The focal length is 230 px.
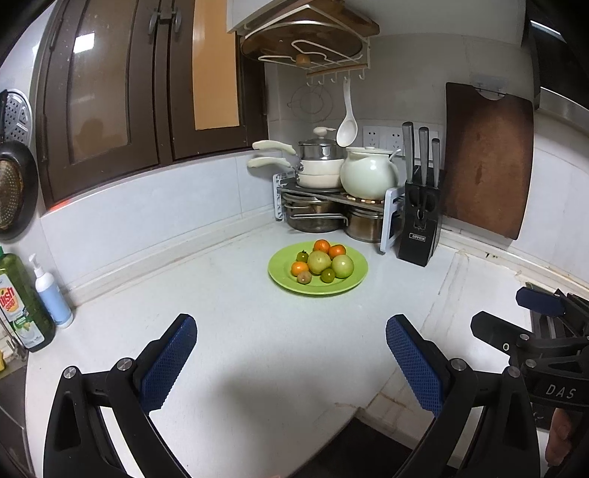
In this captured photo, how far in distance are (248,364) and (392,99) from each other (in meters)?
0.759

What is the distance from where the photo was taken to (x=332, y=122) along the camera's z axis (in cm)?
67.4

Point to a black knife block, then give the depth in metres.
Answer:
(419, 236), 0.490 metres

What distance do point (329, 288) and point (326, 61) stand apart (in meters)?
0.610

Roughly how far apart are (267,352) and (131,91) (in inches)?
27.68

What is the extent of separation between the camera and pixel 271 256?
1.907ft

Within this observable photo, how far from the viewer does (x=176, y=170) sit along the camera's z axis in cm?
52.8

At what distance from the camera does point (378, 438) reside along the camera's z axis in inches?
7.60

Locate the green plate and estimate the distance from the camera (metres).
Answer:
[352,283], 0.435 metres

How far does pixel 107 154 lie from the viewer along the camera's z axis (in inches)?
16.55

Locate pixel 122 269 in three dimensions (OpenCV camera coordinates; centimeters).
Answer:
(-43.9, 7.3, 46.6)

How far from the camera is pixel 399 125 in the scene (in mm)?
585

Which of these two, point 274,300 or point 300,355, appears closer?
point 300,355

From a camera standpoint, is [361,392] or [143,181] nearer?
[361,392]

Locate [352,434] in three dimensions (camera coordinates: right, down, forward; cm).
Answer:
(7.5, 24.5, 20.6)

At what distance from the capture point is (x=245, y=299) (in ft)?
1.409

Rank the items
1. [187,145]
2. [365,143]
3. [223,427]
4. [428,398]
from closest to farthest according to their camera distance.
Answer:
[428,398] < [223,427] < [187,145] < [365,143]

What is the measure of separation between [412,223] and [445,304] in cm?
20.7

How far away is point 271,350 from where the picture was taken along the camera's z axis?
314 mm
